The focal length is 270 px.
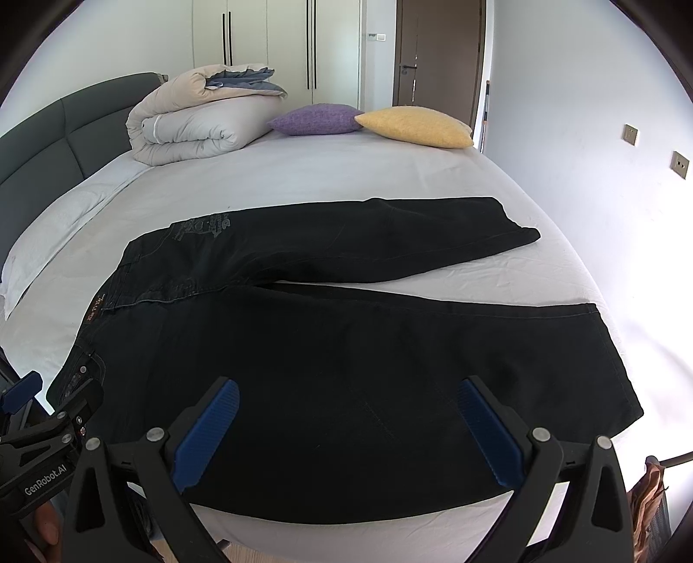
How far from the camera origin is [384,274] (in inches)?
12.62

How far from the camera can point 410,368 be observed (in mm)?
234

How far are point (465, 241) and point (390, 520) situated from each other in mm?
365

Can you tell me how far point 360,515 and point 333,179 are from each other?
1.957ft

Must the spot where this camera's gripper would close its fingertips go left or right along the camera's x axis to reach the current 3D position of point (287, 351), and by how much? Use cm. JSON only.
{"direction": "left", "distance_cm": 5.9}

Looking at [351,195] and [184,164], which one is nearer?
[351,195]

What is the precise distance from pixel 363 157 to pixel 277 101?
817 mm

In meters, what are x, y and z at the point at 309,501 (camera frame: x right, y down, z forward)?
(-0.028, 0.150, 0.152)

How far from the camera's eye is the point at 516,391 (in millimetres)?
205

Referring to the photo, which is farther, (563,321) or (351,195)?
(351,195)

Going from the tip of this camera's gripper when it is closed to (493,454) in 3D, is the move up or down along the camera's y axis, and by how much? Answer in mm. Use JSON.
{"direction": "down", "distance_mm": 21}

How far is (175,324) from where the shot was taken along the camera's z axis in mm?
268

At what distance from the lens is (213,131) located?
74.9 centimetres

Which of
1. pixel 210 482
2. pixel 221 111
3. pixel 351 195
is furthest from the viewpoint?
pixel 221 111

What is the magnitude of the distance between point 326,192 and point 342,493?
0.51 metres

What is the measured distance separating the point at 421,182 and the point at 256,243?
0.40 meters

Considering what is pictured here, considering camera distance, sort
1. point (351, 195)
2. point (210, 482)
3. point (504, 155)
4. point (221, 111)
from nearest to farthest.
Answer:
point (210, 482)
point (351, 195)
point (221, 111)
point (504, 155)

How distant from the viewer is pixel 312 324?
10.44 inches

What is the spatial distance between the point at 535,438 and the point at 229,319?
0.28 metres

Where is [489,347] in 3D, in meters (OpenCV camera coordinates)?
(0.145, 0.051, 0.242)

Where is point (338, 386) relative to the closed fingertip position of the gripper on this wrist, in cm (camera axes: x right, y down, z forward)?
(-1.0, 4.0, 9.4)

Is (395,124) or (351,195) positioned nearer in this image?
(351,195)

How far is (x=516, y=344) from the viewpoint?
0.794ft

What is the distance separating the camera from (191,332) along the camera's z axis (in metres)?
0.26

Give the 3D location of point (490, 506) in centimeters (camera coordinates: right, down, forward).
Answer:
(11.8, 17.3, 14.5)

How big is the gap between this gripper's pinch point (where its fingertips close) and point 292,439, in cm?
10.7

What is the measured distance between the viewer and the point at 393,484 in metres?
0.16
